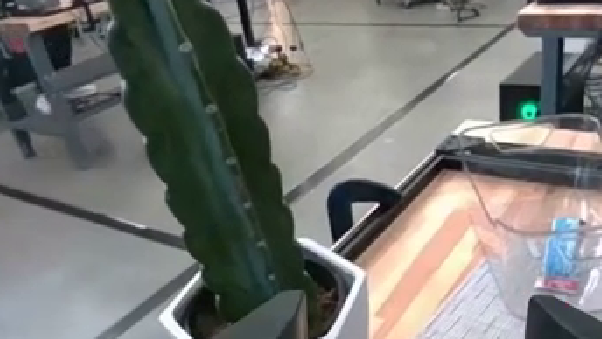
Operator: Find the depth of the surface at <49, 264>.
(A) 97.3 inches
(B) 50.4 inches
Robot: (A) 97.3 inches
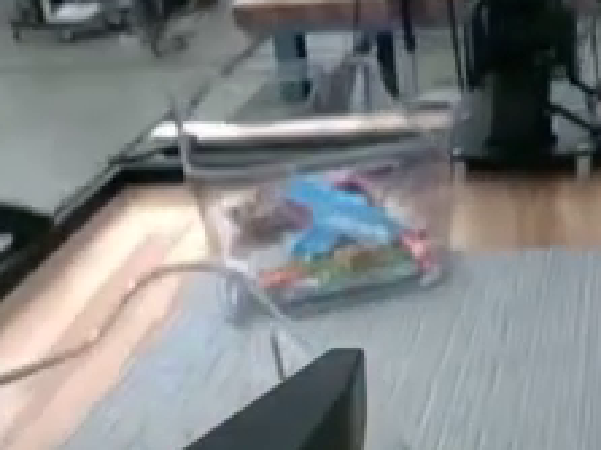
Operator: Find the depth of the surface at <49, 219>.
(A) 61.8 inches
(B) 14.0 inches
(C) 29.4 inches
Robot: (C) 29.4 inches
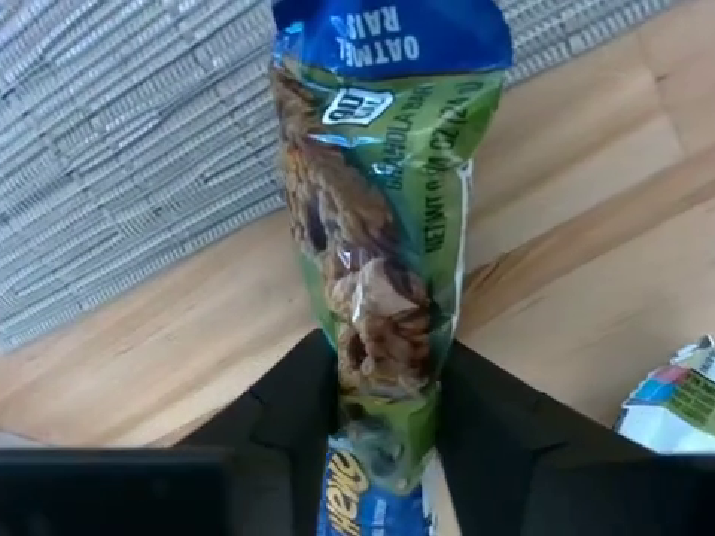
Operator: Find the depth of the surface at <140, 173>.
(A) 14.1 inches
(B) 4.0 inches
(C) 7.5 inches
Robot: (B) 4.0 inches
